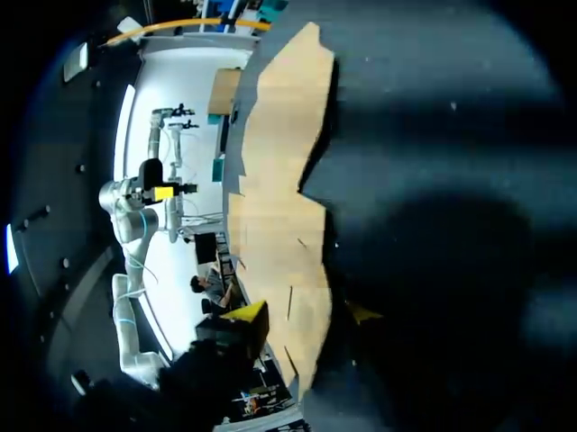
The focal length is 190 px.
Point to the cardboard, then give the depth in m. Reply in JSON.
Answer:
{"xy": [280, 180], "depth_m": 0.176}

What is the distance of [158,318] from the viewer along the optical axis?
2.743m

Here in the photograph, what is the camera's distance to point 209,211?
290.9 cm

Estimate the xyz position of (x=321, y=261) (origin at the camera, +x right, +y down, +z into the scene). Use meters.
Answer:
(0.013, 0.020, 0.123)

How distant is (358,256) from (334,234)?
0.022 m

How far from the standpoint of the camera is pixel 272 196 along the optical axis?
197 mm

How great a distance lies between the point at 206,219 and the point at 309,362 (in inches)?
81.33

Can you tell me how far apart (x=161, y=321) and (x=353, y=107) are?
446.7cm

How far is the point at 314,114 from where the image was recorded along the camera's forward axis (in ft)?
0.391

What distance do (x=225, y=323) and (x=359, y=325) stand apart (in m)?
0.059

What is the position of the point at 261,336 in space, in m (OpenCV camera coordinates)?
(-0.022, 0.059, 0.092)

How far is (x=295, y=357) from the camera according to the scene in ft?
0.557

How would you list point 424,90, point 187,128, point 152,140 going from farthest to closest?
1. point 187,128
2. point 152,140
3. point 424,90

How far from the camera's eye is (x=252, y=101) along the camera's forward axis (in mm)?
302

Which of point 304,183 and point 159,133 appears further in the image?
point 159,133

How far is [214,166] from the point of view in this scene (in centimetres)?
247.3

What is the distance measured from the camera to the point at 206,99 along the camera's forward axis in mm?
2244

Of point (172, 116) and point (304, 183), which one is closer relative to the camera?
point (304, 183)
